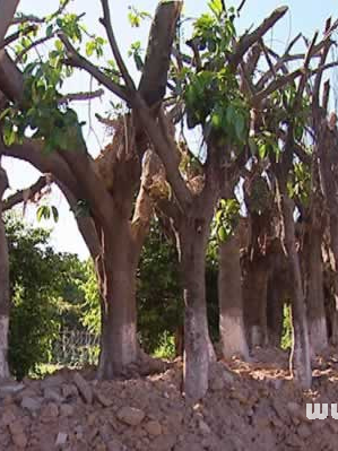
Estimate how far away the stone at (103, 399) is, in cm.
755.9
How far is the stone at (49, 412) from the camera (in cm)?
715.2
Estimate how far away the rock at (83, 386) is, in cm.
765.4
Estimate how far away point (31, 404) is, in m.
7.258
